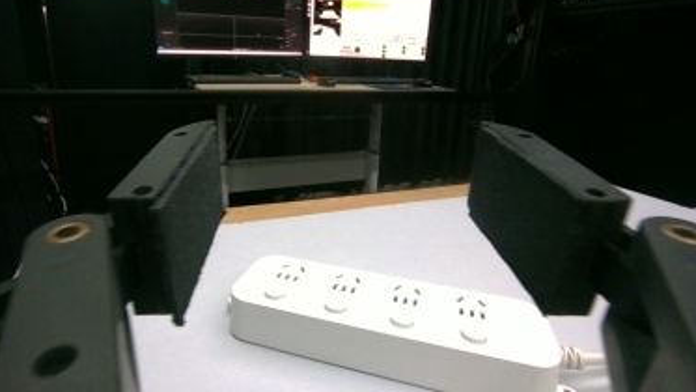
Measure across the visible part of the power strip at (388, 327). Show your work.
True size ~ 19.7 cm
Edge pixels: (232, 299), (560, 359)
Apparent size = sqrt((560 - 232)**2 + (359 - 299)**2) = 333 px
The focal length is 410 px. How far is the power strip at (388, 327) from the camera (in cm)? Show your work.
Distance from the camera = focal length * true size / apparent size = 410 * 19.7 / 333 = 24.3 cm
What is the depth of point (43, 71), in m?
1.75
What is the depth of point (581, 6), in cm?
127.0
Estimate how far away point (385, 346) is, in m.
0.24
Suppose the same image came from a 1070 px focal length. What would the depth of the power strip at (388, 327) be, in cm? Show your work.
Distance from the camera = focal length * true size / apparent size = 1070 * 19.7 / 333 = 63.3 cm
